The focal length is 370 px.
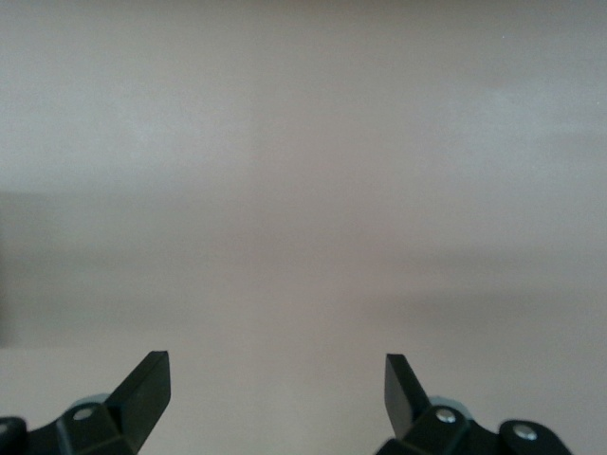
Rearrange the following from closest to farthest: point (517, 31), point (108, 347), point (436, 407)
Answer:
point (436, 407) < point (517, 31) < point (108, 347)

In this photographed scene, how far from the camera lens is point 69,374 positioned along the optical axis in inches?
23.82

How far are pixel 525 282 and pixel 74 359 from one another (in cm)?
74.1

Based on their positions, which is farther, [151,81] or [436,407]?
[151,81]

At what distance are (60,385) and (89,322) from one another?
0.126 m

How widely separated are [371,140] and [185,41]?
0.305 metres

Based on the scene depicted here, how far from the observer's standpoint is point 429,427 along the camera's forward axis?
0.330 ft

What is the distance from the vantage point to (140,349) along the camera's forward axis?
1.958 ft

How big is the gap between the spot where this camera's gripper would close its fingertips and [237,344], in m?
0.459

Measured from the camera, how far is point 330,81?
1.741 ft

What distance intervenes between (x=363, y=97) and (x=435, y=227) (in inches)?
8.83

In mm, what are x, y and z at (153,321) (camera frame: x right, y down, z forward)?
(-246, 150, 589)

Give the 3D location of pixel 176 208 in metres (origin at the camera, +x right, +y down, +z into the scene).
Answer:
(-0.198, -0.032, 0.561)

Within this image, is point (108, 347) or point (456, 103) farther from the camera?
point (108, 347)

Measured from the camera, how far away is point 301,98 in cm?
53.5

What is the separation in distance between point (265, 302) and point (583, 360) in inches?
20.62

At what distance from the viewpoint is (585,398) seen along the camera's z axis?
599 millimetres

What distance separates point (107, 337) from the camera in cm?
59.5

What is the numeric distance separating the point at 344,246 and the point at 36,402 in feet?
1.902

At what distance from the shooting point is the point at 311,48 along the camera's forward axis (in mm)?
524

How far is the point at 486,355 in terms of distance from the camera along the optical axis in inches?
23.26

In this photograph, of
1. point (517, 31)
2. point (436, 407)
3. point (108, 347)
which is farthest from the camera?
point (108, 347)

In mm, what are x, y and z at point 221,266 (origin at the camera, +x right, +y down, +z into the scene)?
(-132, 59, 575)

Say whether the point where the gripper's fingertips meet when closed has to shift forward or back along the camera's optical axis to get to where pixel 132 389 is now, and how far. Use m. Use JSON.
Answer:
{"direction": "back", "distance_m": 0.043}

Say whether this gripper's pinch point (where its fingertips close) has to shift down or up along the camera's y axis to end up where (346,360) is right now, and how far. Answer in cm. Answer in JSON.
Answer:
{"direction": "down", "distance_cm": 15.4}

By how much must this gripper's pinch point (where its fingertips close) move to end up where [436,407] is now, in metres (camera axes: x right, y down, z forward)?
(0.050, -0.006, -0.054)

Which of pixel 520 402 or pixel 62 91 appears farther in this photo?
pixel 520 402
